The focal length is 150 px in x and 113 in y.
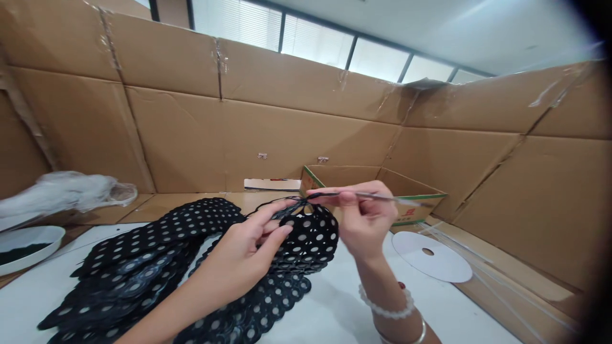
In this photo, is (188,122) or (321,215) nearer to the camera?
(321,215)

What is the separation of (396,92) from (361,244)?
27.04 inches

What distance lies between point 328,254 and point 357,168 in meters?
0.569

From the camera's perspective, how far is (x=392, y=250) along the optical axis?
0.433m

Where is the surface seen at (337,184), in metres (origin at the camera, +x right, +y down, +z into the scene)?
(0.180, 0.091, 0.717)

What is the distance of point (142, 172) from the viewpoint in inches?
19.62

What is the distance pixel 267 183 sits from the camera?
0.756 metres

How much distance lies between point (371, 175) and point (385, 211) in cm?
64.7

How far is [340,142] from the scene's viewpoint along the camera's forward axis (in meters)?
0.639

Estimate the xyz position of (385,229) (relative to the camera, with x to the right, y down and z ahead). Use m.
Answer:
(0.086, 0.079, 0.154)

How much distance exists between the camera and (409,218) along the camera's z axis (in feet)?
1.743

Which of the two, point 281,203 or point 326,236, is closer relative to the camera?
point 281,203

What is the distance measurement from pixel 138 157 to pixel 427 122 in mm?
986

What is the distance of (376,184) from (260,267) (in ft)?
0.489

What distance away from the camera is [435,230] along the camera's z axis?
0.541 metres

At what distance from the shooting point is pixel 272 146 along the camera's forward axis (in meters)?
0.565

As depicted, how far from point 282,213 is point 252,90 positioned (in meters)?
0.484

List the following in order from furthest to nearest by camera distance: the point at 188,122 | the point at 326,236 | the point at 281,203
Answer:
the point at 188,122, the point at 326,236, the point at 281,203

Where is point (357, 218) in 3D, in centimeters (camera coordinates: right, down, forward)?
(6.0, 6.7, 15.8)

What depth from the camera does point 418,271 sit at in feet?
1.234

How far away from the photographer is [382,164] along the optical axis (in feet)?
2.400

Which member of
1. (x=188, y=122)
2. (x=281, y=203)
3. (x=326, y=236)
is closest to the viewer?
(x=281, y=203)
